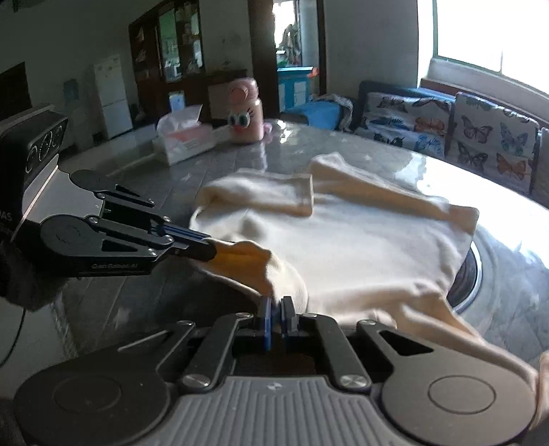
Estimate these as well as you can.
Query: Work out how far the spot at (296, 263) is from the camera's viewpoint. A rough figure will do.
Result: about 27 centimetres
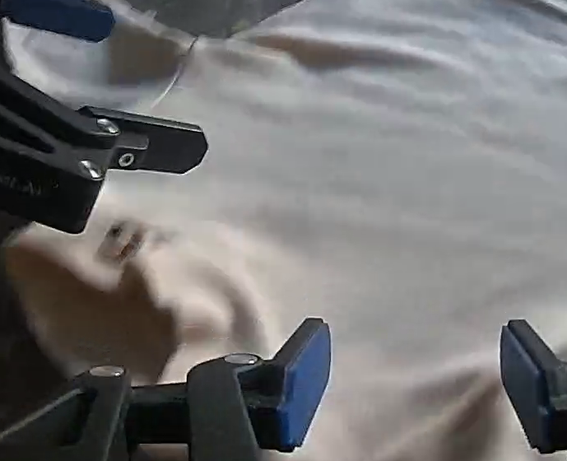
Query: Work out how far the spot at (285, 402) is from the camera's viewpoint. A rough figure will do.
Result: about 10 centimetres
